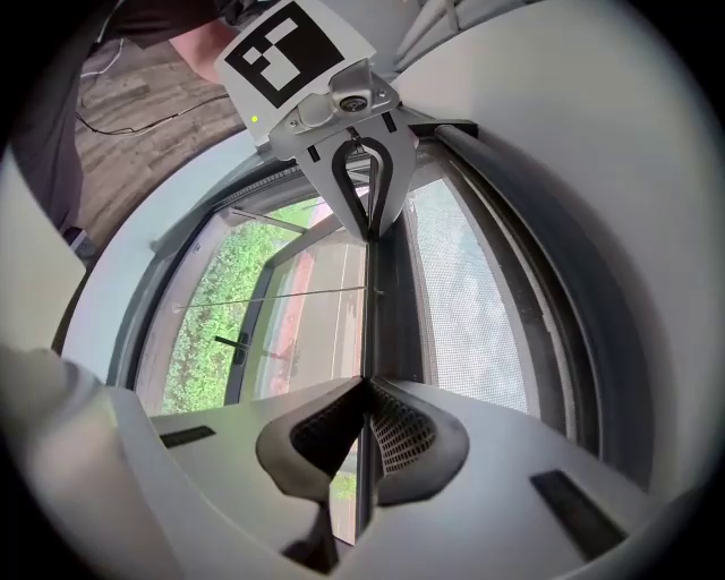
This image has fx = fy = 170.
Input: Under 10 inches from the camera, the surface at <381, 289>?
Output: yes
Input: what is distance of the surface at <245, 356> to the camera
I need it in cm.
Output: That's 51.0 centimetres.
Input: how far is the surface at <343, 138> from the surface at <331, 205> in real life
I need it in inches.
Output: Looks like 2.1 inches.
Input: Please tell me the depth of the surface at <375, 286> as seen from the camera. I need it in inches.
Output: About 5.6 inches.
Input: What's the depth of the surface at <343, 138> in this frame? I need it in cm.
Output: Roughly 9.8 centimetres from the viewpoint.
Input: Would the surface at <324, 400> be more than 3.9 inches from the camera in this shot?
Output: no
